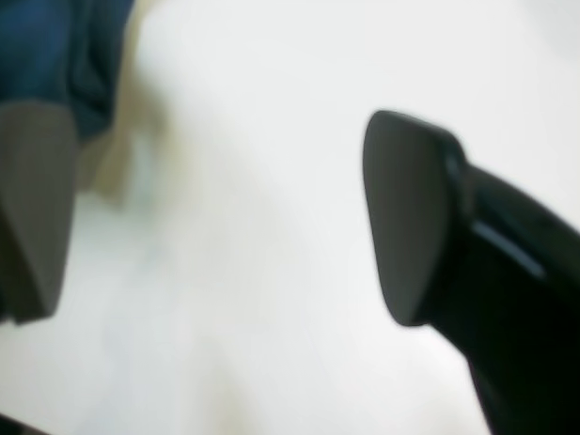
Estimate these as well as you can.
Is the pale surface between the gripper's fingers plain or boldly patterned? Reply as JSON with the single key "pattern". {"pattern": "plain"}
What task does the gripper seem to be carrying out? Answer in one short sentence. It seems to be reaching toward or handling a piece of dark blue fabric.
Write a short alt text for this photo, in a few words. Black gripper over white surface, blue cloth-like item
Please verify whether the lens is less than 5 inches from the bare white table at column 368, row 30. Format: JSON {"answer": false}
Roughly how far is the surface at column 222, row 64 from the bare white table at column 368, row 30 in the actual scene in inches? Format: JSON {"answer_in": 2.3}
